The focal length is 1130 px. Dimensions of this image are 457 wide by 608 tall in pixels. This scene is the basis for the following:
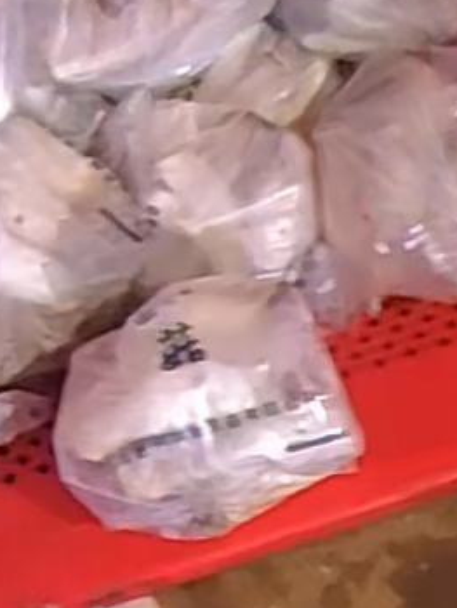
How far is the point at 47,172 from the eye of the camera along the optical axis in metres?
0.62

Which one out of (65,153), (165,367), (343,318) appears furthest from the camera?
(343,318)

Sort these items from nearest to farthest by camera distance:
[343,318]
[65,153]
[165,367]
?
[165,367] < [65,153] < [343,318]

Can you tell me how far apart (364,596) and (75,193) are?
27.0cm

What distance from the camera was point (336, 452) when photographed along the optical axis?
55.9 cm

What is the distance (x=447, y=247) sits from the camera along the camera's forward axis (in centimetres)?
63.0

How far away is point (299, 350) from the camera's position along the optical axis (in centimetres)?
58.7

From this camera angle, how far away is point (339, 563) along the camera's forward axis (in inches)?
24.99

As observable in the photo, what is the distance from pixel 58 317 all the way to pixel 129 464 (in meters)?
0.10

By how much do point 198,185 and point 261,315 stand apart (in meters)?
0.09

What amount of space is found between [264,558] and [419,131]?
0.822ft

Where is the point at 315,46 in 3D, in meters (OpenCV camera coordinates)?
(0.051, -0.154, 0.691)

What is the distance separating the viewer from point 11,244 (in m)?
0.60

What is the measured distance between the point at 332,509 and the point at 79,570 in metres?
0.14

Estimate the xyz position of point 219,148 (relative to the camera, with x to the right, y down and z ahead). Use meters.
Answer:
(-0.005, -0.085, 0.625)

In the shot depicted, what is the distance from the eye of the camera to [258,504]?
599 millimetres

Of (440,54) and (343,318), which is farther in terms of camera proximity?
(343,318)

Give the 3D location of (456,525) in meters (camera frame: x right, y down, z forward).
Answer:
(0.127, 0.125, 0.649)

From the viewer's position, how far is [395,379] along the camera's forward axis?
2.270 ft

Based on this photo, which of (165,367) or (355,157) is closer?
(165,367)

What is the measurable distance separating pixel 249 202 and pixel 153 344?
0.342ft

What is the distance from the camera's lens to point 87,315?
2.064 ft
